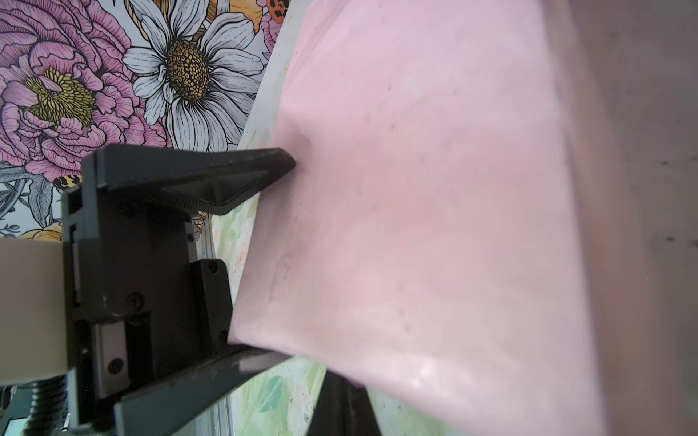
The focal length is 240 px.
Q1. Where along the depth axis is point column 186, row 409, counting from the camera (centimetres)? Answer in JSON.
A1. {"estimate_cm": 9.0}

Q2. Looking at this photo, what's the depth of point column 216, row 141 (centimetres)? Answer in JSON.
A2. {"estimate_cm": 60.2}

Q3. distance from camera to point column 457, row 183 (centimetres)? Answer in JSON.
A3. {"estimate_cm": 4.4}

Q4. Distance of point column 597, row 19 from camera < 5.8 cm? Answer in JSON.
A4. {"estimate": false}

